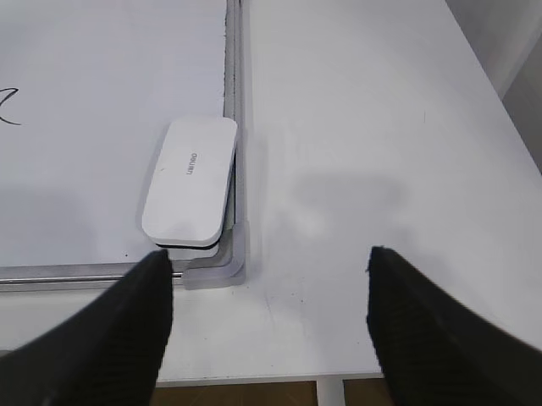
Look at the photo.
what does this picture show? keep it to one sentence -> a gripper's view of a white table with a framed whiteboard on the left and a pale eraser-like block sitting on its corner.
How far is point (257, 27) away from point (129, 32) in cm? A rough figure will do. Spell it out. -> sixteen centimetres
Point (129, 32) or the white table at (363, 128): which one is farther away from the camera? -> point (129, 32)
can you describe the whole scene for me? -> a white tabletop fills most of the view, with a grey-framed whiteboard lying on its left side. a pale rounded block with small dark lettering rests on the board's corner, and there's a bit of a dark mark near the left edge. two dark gripper fingers poke in from the bottom.
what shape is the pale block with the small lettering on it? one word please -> rectangular
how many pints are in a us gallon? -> there are 8 pints in a us gallon.
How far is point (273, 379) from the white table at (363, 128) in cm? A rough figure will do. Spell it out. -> twenty-six centimetres
